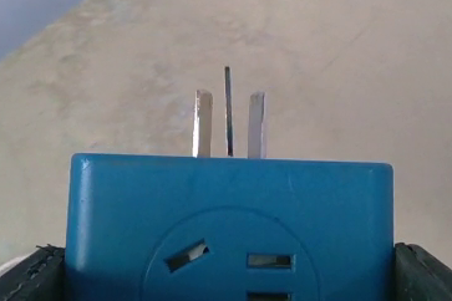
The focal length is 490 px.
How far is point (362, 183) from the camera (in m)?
0.086
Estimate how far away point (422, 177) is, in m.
0.334
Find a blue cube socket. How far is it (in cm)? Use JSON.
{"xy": [229, 279], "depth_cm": 8.3}
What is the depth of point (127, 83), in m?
0.453
